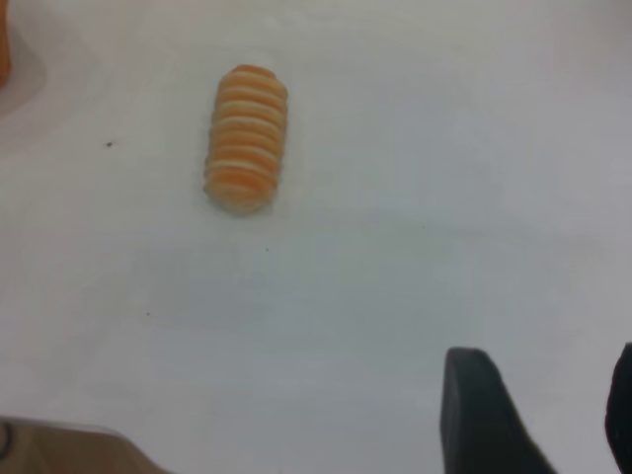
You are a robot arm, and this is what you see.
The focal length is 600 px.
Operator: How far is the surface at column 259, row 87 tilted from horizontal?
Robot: 14°
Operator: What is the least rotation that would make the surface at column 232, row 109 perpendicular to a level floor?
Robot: 78°
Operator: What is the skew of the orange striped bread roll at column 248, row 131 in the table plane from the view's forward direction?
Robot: 0°
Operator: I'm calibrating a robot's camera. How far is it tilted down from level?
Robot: 59°
